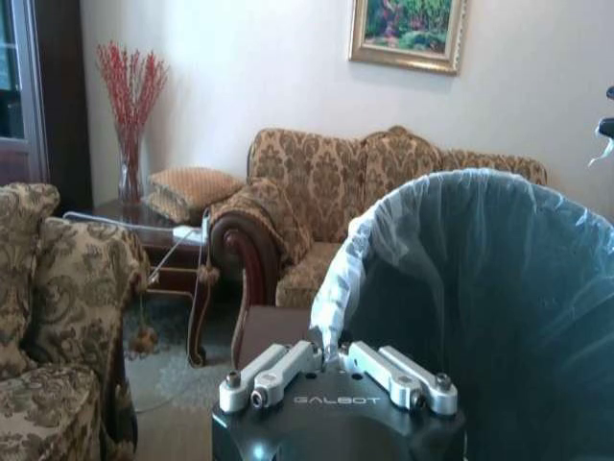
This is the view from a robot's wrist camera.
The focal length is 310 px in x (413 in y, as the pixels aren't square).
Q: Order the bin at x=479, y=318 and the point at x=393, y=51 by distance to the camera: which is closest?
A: the bin at x=479, y=318
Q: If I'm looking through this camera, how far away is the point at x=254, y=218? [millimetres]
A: 1475 mm
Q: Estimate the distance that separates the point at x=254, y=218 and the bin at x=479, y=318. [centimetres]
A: 128.3 cm
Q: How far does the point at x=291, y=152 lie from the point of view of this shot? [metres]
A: 2.025 m
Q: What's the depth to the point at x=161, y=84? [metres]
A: 2.185 m
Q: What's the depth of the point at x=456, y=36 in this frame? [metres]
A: 2.285 m
